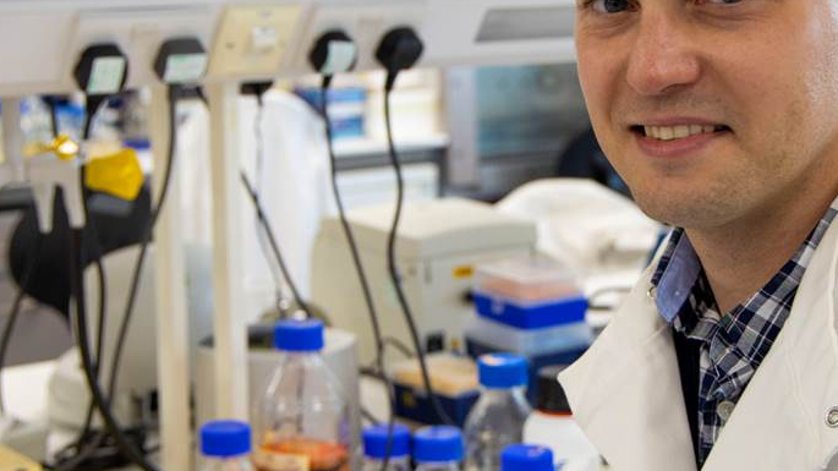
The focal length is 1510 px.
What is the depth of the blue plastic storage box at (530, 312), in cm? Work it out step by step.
Edge pixels: (474, 309), (587, 313)
Physical size ≈ 17.2 cm
Size in pixels = sqrt((587 - 474)^2 + (313 - 309)^2) = 113 px
Distance from the camera = focal length * physical size / size in pixels = 1510 * 17.2 / 113 = 229.8 cm
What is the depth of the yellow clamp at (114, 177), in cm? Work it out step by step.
Edge pixels: (83, 174), (145, 174)
Physical size ≈ 7.8 cm
Size in pixels = 145 - 83 = 62 px
Distance from the camera = focal length * physical size / size in pixels = 1510 * 7.8 / 62 = 190.0 cm
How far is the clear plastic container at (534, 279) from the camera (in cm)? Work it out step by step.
Edge pixels: (471, 289), (576, 276)
Physical size ≈ 16.2 cm
Size in pixels = sqrt((576 - 471)^2 + (289 - 276)^2) = 106 px
Distance from the camera = focal length * physical size / size in pixels = 1510 * 16.2 / 106 = 230.8 cm
